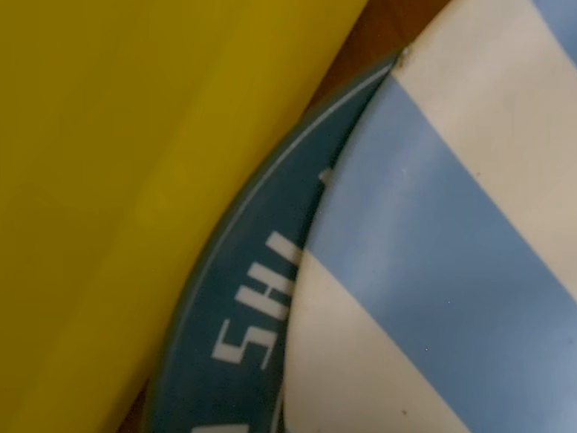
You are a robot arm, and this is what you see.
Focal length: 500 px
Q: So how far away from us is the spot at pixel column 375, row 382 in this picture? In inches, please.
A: 4.3 in.
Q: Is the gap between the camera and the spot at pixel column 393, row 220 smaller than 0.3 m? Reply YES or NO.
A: YES
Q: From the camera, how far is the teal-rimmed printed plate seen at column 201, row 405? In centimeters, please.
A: About 11.2 cm from the camera.
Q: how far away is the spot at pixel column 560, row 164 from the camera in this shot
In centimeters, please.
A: 10.1 cm or so.
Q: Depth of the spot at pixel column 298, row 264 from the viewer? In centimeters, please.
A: It's about 11.5 cm away.
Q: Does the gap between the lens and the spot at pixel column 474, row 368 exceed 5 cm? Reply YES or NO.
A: YES
